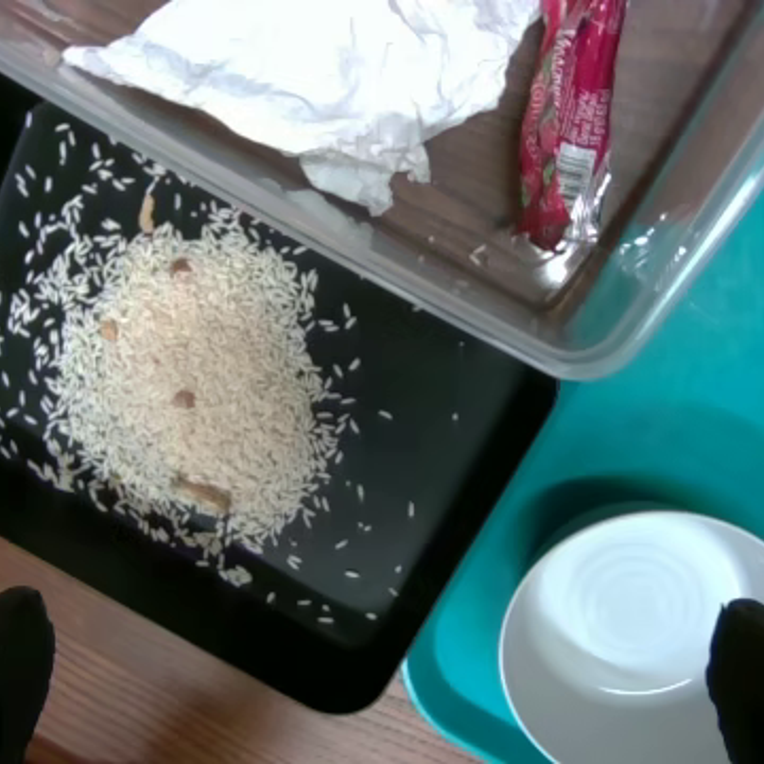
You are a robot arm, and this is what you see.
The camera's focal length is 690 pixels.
| the teal tray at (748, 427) L-R distance from jaws (millimetres) | 152 right |
| the teal tray forward distance from tips along the approach axis (millimetres) | 181 |
| the white bowl at (620, 597) left/right from fingers (millimetres) | 103 right |
| remaining TCP advance to the white bowl at (620, 597) (millimetres) | 160 |
